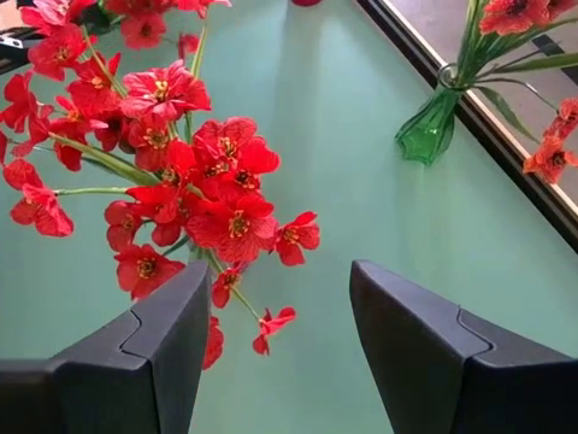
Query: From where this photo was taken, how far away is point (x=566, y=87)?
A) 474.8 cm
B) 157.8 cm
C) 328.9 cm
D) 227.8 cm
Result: B
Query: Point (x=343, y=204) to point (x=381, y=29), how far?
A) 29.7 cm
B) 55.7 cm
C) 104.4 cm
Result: A
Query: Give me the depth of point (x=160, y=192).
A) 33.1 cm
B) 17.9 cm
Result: B
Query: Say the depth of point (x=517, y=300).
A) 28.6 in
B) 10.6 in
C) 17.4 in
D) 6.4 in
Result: C
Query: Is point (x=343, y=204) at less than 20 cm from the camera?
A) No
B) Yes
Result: A
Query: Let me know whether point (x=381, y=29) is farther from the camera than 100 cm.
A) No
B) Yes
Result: A
